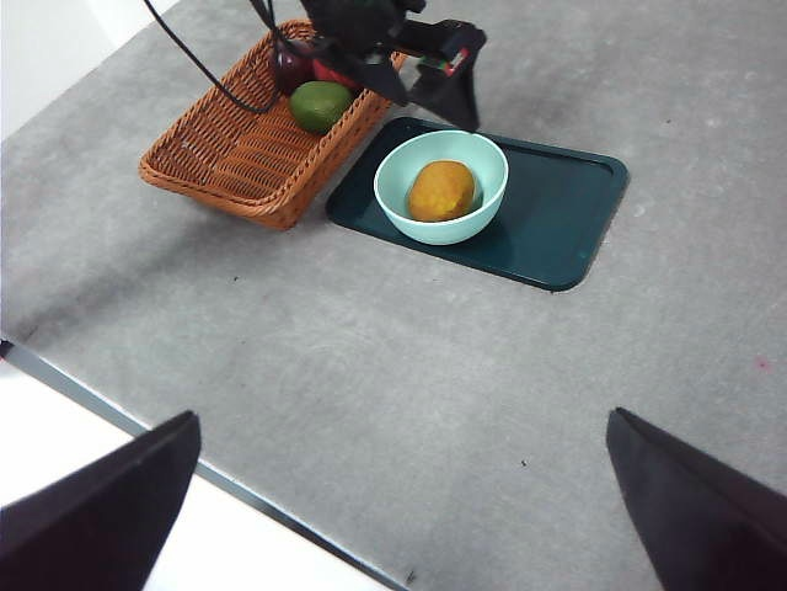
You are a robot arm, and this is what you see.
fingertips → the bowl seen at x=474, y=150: 432 mm
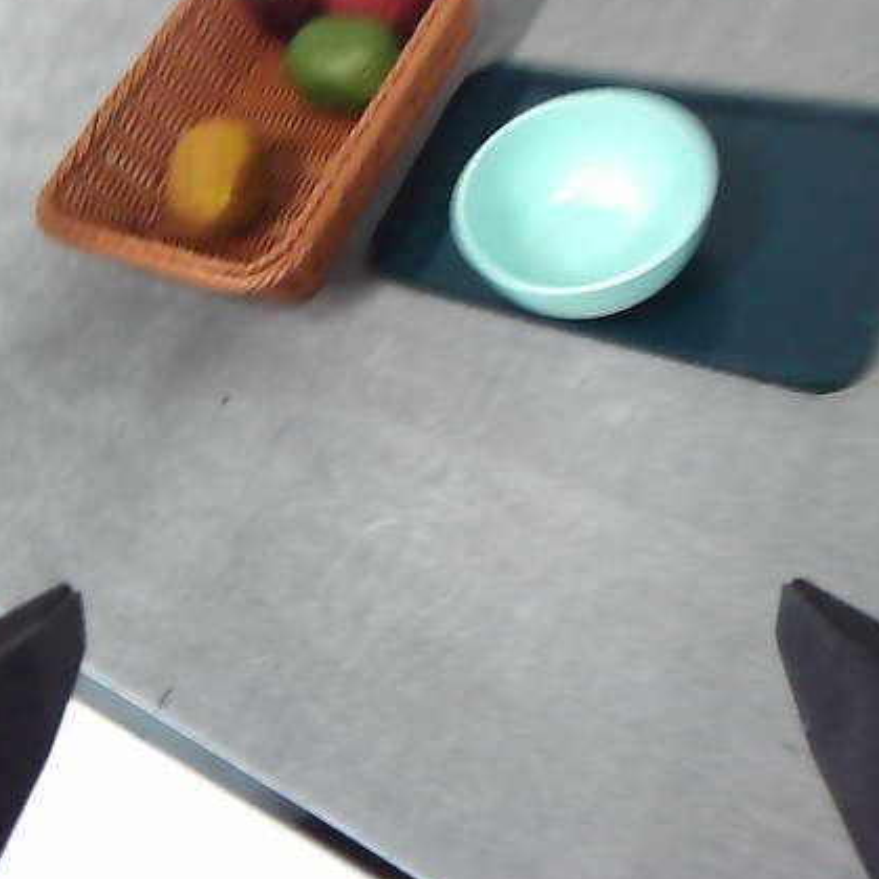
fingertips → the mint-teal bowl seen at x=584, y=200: 396 mm
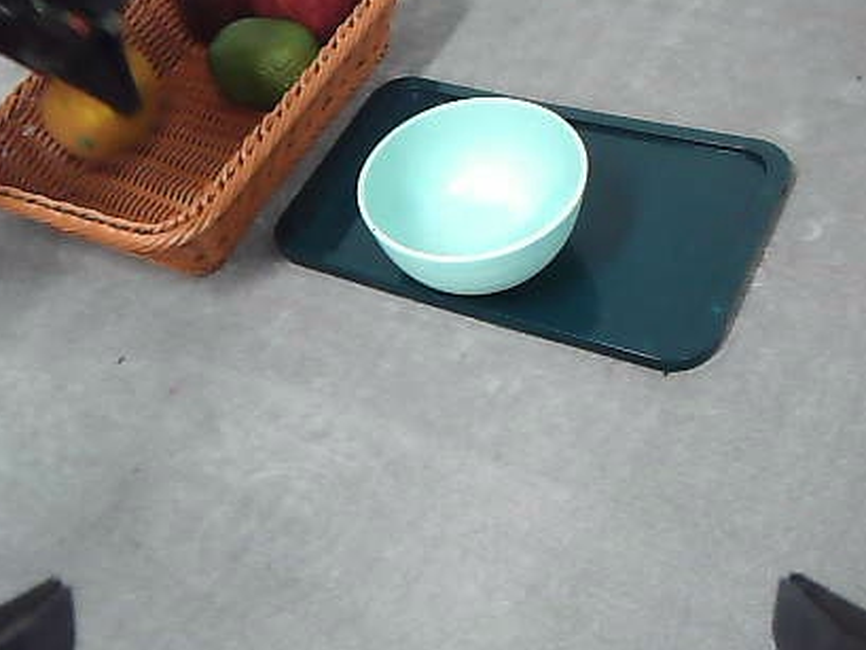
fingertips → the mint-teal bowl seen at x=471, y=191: 443 mm
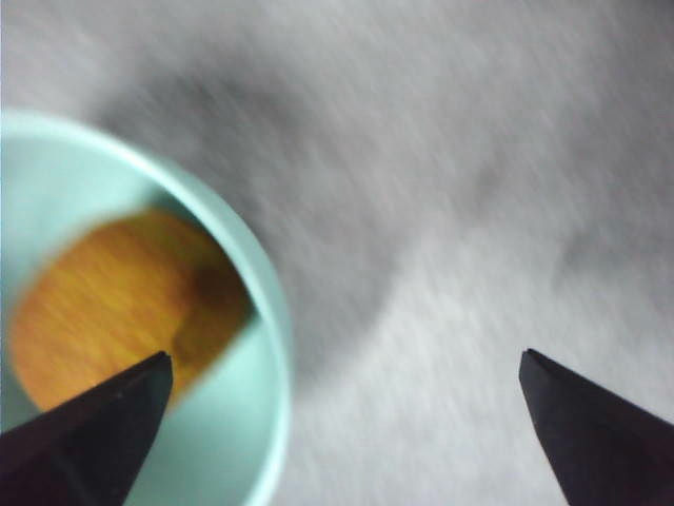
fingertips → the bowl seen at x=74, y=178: 94 mm
